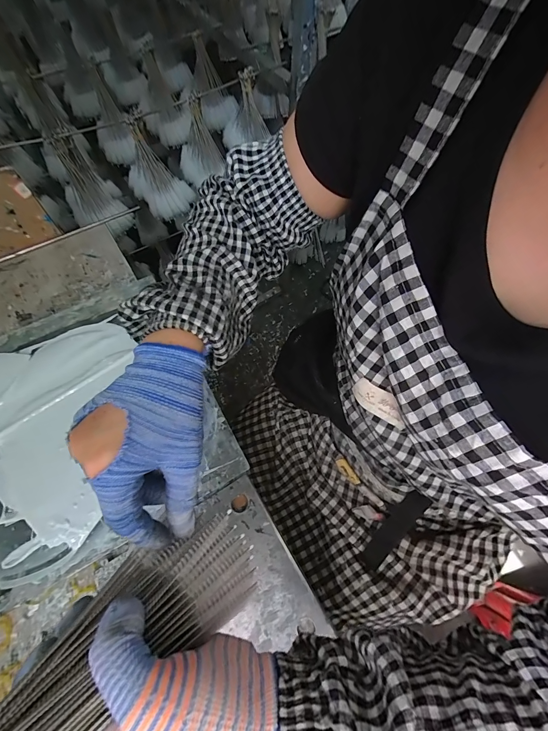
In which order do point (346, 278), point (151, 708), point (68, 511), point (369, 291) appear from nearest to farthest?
point (151, 708) < point (369, 291) < point (346, 278) < point (68, 511)

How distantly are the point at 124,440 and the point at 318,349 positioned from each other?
33.6 centimetres

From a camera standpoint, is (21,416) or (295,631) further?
(21,416)

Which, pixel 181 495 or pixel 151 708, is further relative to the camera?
pixel 181 495

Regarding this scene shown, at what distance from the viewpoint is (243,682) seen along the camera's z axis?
7.00 inches

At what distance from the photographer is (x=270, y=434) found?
0.496m

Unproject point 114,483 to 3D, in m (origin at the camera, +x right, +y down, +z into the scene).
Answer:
(-0.097, 0.072, 0.190)

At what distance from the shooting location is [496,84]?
0.524 ft

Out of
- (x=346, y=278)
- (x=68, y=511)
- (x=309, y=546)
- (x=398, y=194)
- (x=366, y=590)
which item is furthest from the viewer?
(x=309, y=546)

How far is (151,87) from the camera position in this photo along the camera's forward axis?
2.770ft

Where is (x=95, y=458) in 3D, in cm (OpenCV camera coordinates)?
(-10.7, 5.6, 18.8)

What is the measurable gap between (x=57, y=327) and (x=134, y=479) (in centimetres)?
37.8

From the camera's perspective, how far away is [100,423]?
20.1 centimetres

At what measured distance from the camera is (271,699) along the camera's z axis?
17.6cm

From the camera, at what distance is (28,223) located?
501 millimetres

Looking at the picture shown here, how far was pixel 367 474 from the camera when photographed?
1.322 feet

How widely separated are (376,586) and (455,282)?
389 mm

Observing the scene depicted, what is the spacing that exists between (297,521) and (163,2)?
1325 millimetres

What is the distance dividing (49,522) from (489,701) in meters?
0.419

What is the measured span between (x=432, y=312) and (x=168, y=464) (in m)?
0.213

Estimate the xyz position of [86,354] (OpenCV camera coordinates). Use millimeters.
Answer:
(-263, -16, 438)

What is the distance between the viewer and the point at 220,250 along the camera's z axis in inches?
11.35

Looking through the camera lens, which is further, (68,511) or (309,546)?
(309,546)
